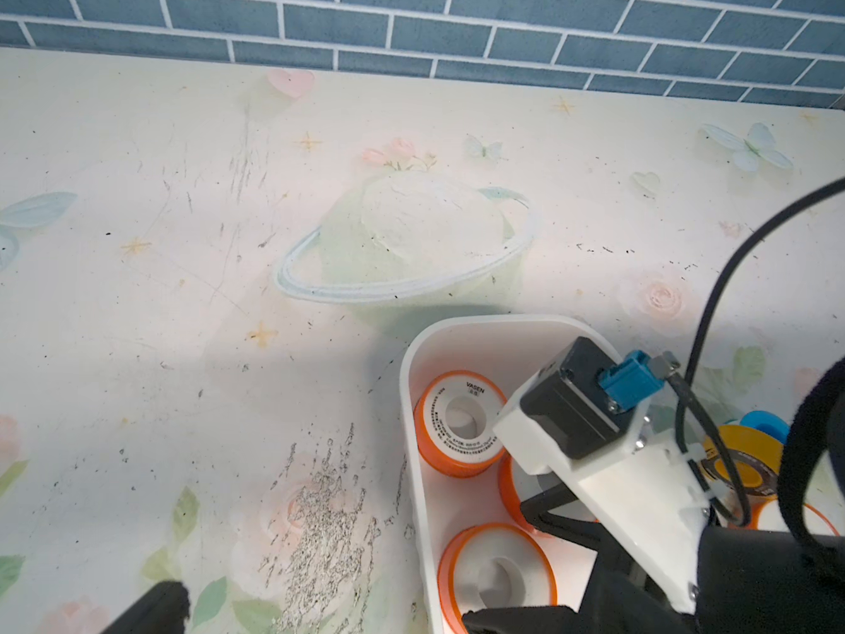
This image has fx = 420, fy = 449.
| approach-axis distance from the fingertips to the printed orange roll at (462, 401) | 21.0 cm |
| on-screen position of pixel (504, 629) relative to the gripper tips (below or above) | below |
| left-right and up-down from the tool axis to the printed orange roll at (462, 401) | 5.7 cm right and 10.0 cm down |
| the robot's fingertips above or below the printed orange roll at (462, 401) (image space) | below |
